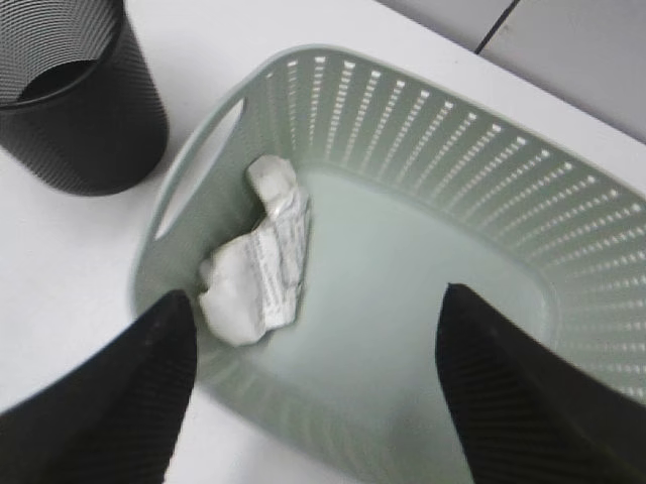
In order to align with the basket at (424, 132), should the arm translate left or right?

Right.

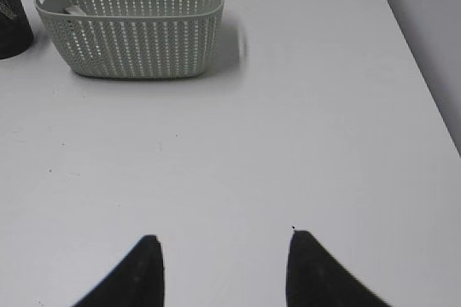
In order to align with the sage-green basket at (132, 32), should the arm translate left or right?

Left.

